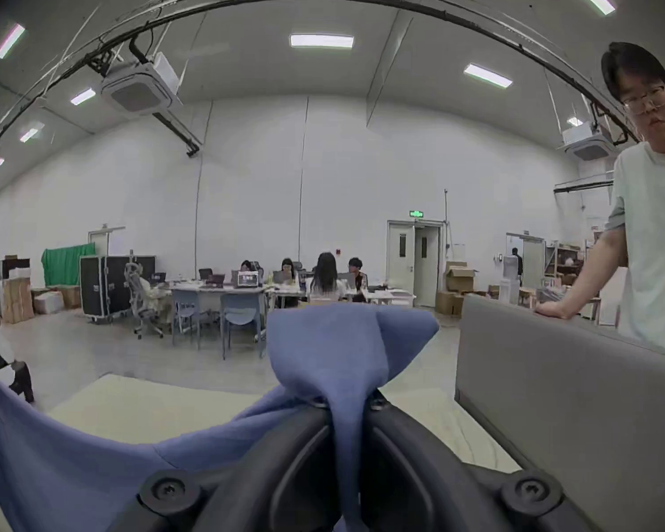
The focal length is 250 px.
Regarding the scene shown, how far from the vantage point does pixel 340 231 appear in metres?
5.835

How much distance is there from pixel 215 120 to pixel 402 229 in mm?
5638

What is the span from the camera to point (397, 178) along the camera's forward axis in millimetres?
5915

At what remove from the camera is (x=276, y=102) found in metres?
5.666

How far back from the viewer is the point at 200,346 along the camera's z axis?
3100 mm

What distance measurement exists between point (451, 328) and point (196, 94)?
817.5 centimetres

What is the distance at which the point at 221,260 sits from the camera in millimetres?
5634

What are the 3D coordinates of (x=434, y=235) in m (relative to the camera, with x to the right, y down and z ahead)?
(2.648, -0.817, 6.219)

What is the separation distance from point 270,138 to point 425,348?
18.686 feet

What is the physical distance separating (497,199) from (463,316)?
6907mm

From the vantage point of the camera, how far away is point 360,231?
586.8cm

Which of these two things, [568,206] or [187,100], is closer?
[187,100]

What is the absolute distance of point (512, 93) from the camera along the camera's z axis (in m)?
4.325

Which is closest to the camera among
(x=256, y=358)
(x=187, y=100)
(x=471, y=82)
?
(x=256, y=358)

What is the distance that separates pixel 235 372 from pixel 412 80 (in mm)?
6747

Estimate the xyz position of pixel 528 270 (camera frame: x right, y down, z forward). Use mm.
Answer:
(6193, 34, 6414)

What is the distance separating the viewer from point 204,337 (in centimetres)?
348.5

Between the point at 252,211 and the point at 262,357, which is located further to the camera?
the point at 252,211

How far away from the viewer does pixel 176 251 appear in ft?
18.239

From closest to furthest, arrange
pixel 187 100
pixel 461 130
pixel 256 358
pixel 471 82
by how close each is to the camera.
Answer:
pixel 256 358 → pixel 471 82 → pixel 187 100 → pixel 461 130

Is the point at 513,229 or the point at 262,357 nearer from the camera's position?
the point at 262,357

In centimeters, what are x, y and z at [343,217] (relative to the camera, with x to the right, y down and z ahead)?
(25.0, -114.1, 583.3)

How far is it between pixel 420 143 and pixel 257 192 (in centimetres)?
430.4
